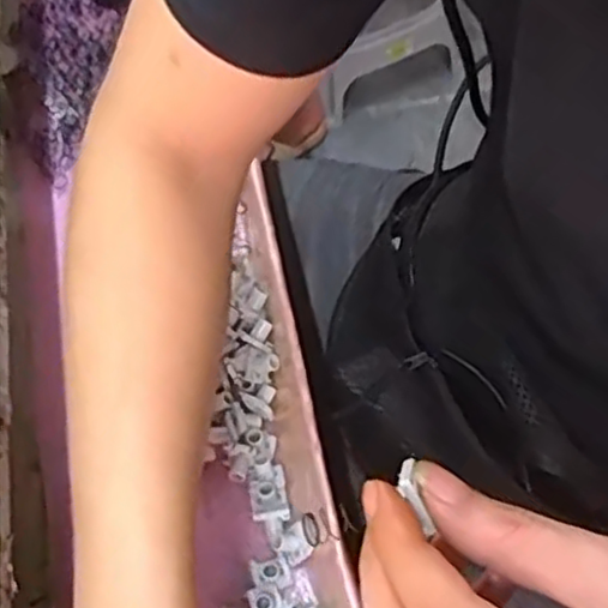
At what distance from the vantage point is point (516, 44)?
26.7 cm

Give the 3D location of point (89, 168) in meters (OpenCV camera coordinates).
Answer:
(-0.092, -0.056, 0.356)

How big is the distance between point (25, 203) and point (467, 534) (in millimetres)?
462

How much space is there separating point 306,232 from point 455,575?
45.0 centimetres

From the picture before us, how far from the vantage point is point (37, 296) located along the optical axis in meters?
0.560

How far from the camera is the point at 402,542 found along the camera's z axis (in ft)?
0.720

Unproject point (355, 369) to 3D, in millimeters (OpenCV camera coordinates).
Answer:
(33, 44, 505)

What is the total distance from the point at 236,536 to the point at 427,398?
0.137m

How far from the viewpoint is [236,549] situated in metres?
0.431

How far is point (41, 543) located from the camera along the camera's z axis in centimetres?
44.6

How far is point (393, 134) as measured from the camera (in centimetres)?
67.7

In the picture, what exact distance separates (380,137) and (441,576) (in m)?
0.515

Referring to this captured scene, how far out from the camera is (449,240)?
47.3cm

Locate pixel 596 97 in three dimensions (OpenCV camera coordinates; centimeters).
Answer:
(8.6, -5.9, 24.8)

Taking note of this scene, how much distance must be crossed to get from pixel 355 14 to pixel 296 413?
0.745 ft

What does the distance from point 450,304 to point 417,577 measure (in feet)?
0.809

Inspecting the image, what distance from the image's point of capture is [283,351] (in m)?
0.482

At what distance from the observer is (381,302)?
0.518 m
